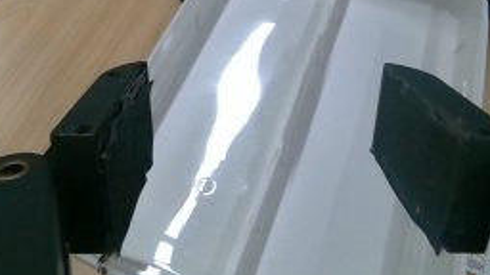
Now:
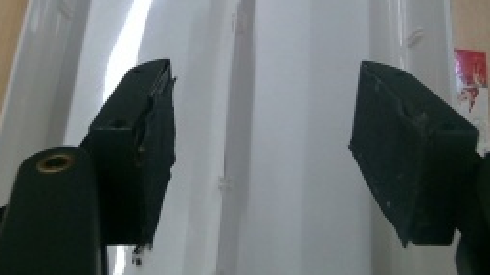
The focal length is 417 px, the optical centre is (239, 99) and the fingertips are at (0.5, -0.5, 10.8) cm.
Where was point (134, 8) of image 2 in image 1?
[245, 41]
